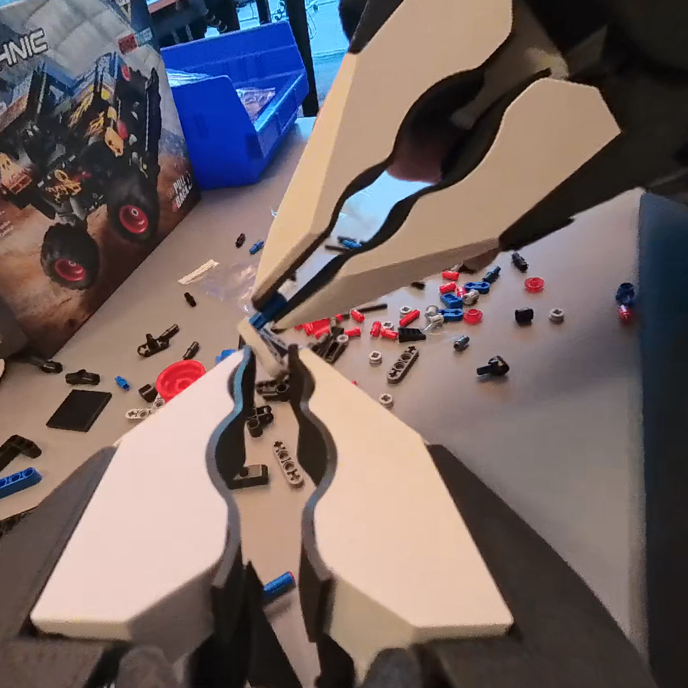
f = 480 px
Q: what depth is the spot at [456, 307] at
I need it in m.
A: ~0.318 metres
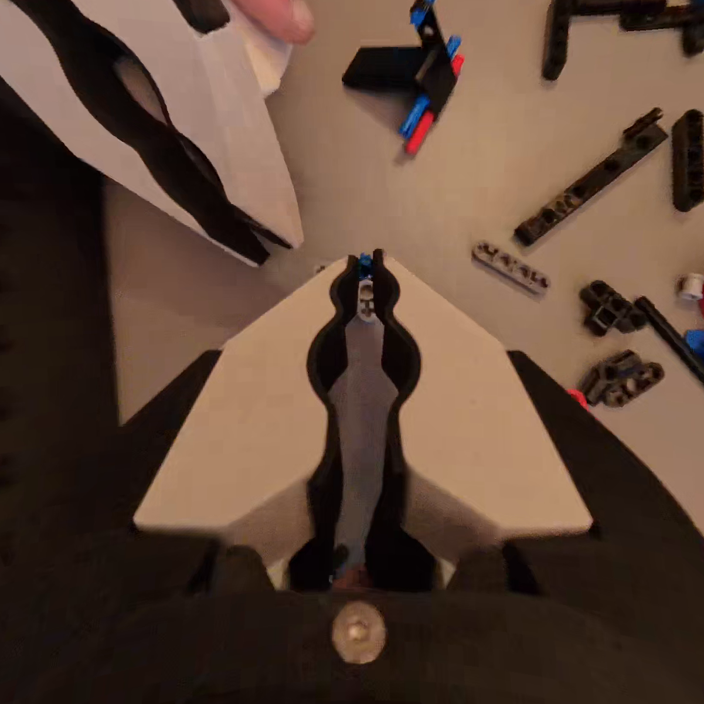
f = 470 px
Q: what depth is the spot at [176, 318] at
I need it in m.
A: ~0.180 metres
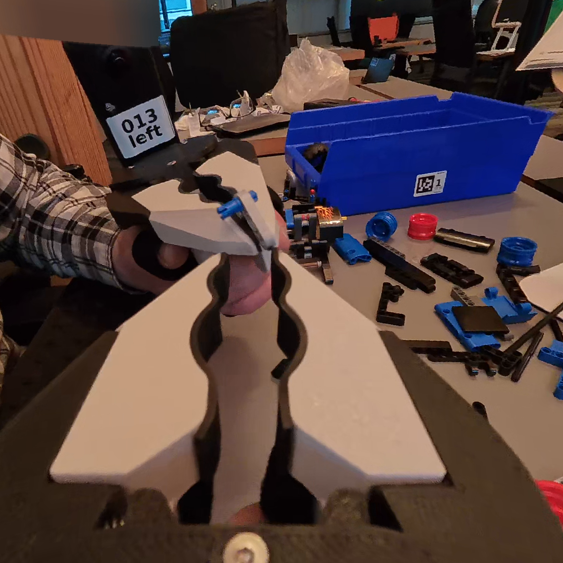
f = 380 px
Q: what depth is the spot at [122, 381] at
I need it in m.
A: ~0.077 metres
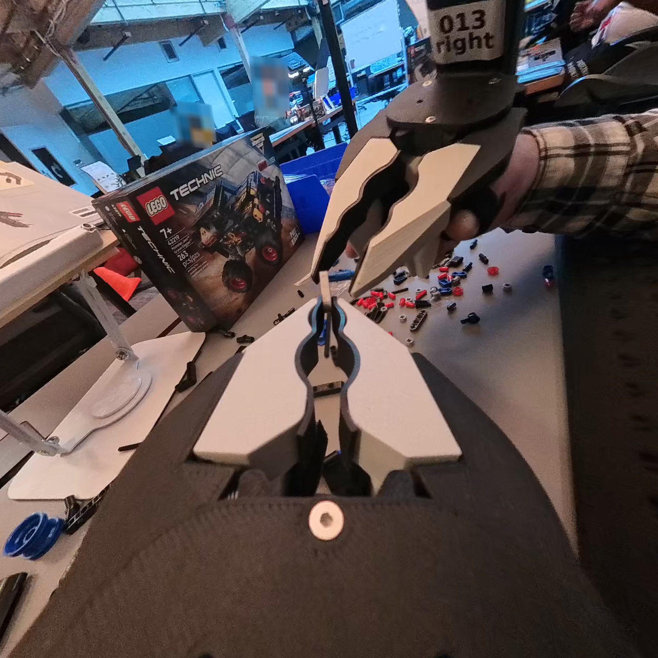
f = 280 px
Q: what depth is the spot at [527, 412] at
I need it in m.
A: ~0.188 metres
